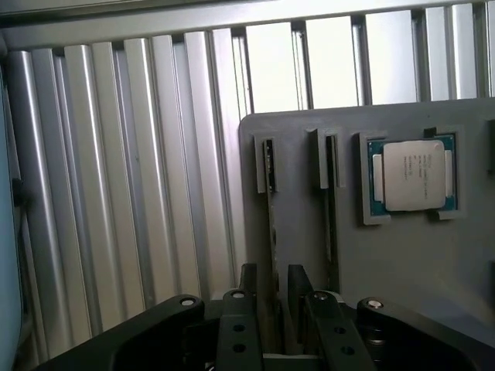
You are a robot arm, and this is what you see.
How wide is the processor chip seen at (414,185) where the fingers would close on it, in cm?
~3.7 centimetres

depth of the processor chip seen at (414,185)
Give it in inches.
~7.2 inches

